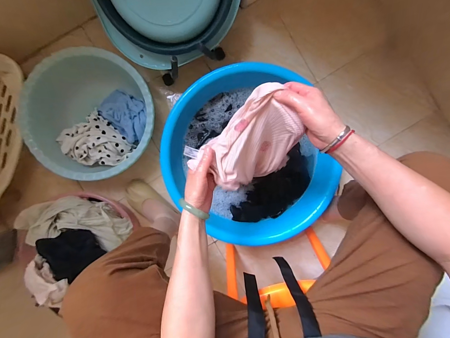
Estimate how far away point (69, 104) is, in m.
0.642
